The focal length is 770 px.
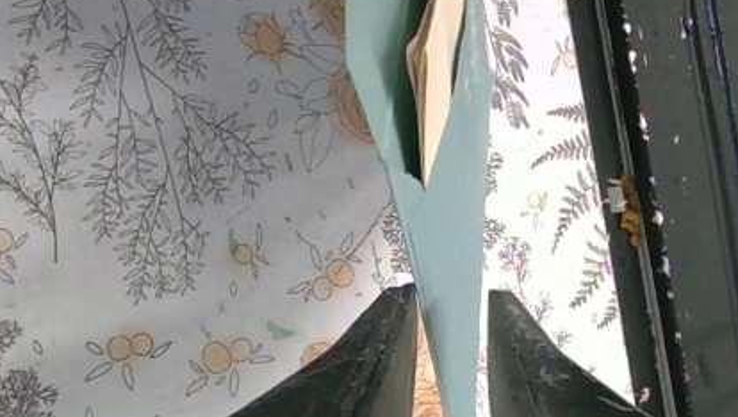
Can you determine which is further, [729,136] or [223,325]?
[729,136]

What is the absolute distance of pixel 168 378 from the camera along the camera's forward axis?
1.028 feet

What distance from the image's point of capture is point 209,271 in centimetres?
31.9

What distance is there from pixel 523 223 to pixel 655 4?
14.0 cm

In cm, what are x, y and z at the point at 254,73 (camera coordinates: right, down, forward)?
(-4.6, -5.6, 32.6)

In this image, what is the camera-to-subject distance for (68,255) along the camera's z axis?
0.303 metres

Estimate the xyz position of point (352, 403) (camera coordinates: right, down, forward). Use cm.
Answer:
(-0.2, 2.2, 8.9)

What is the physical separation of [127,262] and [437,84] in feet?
0.560

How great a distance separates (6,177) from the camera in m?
0.297

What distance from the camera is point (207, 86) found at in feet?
1.050

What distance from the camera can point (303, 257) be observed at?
0.331 metres

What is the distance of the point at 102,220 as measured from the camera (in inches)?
12.09

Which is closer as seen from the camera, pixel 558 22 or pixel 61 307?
pixel 61 307

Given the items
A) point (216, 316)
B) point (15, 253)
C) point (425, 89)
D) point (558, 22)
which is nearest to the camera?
point (425, 89)

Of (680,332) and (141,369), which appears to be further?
(680,332)

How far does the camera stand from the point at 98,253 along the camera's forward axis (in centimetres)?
30.7

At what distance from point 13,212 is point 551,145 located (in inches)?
9.18

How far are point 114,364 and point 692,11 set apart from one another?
0.330 meters

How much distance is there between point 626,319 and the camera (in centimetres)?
38.6

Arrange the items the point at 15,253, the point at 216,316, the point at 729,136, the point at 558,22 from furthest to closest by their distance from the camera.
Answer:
the point at 729,136 > the point at 558,22 > the point at 216,316 > the point at 15,253

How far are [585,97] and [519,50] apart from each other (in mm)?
50

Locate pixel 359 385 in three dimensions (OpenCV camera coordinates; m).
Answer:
(-0.001, 0.022, 0.095)

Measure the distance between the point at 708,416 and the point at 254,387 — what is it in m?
0.245
